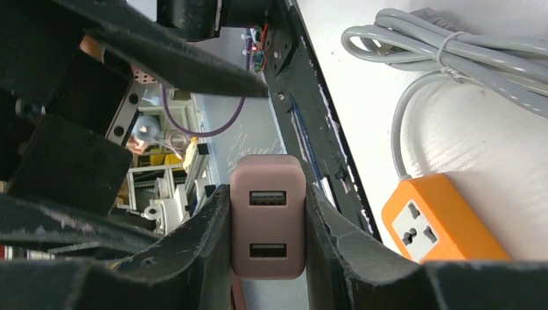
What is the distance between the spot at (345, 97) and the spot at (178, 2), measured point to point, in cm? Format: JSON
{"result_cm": 22.1}

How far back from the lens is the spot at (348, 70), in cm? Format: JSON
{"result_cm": 36.5}

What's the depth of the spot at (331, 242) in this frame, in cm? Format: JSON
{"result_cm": 8.8}

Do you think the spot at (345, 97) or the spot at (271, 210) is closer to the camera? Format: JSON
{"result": "spot at (271, 210)"}

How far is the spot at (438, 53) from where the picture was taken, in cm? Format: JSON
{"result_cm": 21.5}

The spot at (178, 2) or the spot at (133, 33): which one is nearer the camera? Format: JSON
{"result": "spot at (133, 33)"}

